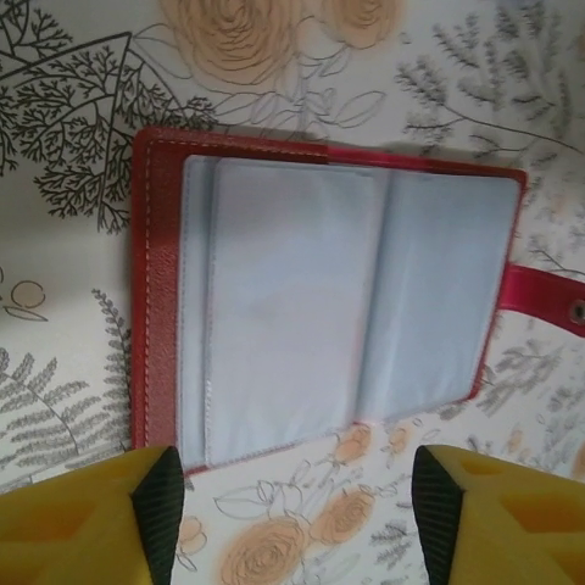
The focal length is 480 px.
Relative to where the hand is now, is the red cover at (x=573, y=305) left or right?
right

what move, relative to the hand itself, reaches the small red book-like card holder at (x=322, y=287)
(in cm) Round it.
right: 1 centimetre; up: 1 centimetre; forward: 7 centimetres

Is the gripper going to be short of the red cover even after moving 23 centimetres in the direction it points? Answer yes or no.
no

